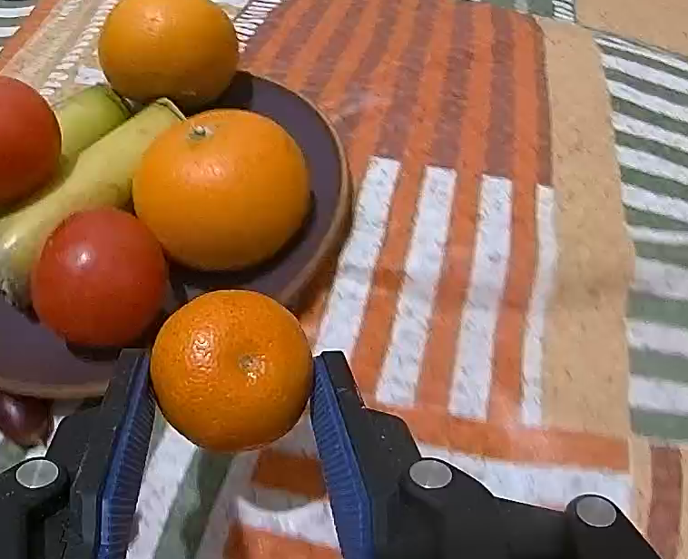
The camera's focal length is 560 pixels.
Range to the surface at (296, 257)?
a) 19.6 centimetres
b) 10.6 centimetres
a)
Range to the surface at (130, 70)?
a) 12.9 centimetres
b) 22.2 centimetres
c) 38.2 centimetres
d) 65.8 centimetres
b)
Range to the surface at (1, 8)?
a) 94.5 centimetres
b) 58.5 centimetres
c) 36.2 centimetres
c)
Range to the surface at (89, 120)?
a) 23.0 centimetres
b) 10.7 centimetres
a)
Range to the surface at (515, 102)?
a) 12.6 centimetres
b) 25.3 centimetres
b)
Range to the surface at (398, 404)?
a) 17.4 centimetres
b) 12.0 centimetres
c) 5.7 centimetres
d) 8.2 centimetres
a)
